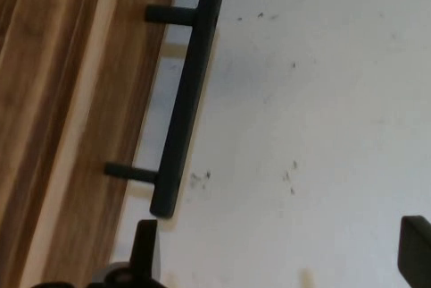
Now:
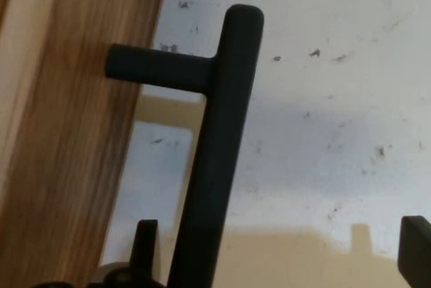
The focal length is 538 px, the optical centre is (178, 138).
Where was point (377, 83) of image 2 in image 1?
[293, 29]
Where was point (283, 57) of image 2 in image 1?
[242, 18]
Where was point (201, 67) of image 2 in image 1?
[190, 14]
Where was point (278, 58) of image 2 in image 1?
[240, 19]
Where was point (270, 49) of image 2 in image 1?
[235, 12]
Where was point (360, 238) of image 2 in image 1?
[280, 110]
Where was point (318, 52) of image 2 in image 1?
[261, 14]
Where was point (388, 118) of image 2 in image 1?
[298, 47]
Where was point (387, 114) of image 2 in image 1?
[298, 45]
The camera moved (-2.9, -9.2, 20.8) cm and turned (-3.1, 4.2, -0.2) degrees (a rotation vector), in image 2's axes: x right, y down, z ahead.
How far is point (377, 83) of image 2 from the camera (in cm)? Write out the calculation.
In image 1: (293, 29)
Lens distortion: small
Without the rotation = (293, 29) rotated by (3.1, -4.2, 0.2) degrees = (254, 0)
Disparity in x = 254 - 377 = -123 px
Pixels from centre = 254 - 178 = 76 px
Depth = (focal length * move right - pixels from centre * move ahead) / disparity = (538 * (-2.9) - 76 * 20.8) / (-123) = (-1560.2 - 1580.8) / (-123) = -3141 / (-123) = 25.5 cm
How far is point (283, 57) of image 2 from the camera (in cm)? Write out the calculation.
In image 1: (242, 18)
Lens distortion: small
Without the rotation = (242, 18) rotated by (3.1, -4.2, 0.2) degrees = (203, -12)
Disparity in x = 203 - 283 = -80 px
Pixels from centre = 203 - 178 = 25 px
Depth = (focal length * move right - pixels from centre * move ahead) / disparity = (538 * (-2.9) - 25 * 20.8) / (-80) = (-1560.2 - 520) / (-80) = -2080.2 / (-80) = 26.0 cm
